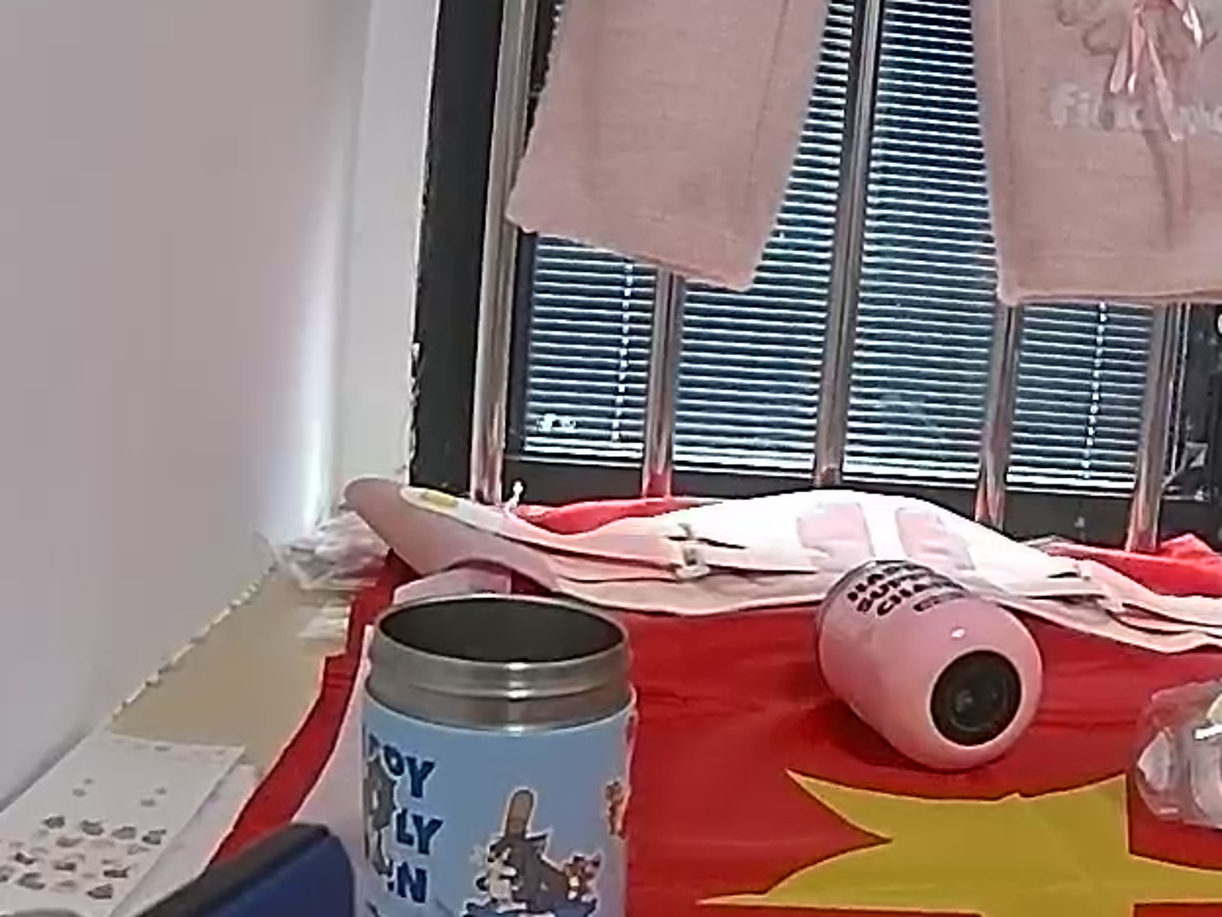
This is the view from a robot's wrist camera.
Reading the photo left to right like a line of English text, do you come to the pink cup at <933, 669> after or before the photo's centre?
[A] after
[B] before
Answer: [A] after
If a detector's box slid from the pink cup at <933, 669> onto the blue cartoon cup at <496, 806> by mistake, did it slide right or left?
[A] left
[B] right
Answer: [A] left
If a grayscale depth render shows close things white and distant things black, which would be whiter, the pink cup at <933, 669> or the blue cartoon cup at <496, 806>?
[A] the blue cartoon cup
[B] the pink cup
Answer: [A] the blue cartoon cup
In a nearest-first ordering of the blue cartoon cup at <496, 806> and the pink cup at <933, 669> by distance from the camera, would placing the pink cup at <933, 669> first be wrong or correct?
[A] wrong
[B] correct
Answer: [A] wrong
